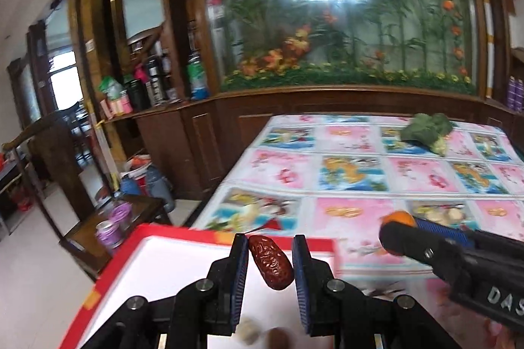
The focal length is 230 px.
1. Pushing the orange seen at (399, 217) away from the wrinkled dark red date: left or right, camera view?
Right.
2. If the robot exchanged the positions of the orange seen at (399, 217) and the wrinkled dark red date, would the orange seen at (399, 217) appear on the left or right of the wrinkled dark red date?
Left.
